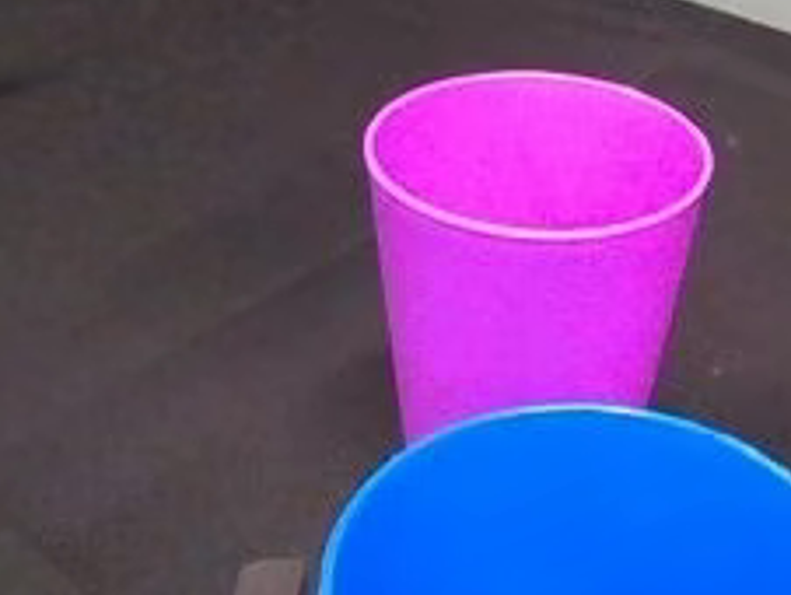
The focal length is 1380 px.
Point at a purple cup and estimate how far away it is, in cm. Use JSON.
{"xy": [540, 197], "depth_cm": 29.1}
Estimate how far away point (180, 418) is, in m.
0.31
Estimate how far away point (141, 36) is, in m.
0.49
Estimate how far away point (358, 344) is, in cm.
33.5
